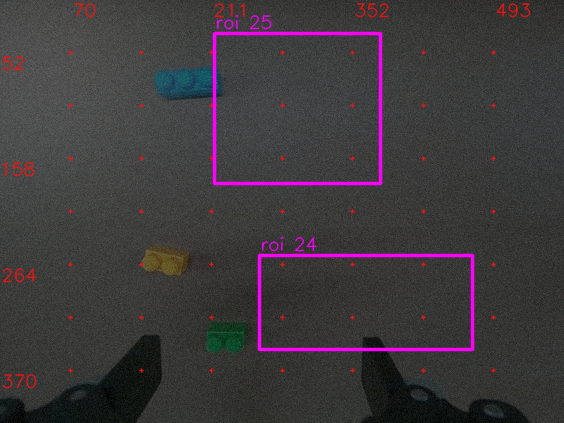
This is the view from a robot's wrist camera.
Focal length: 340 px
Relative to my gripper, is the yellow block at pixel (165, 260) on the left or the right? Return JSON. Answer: {"estimate": "left"}
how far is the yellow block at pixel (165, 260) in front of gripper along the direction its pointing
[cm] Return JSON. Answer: {"estimate_cm": 37.5}
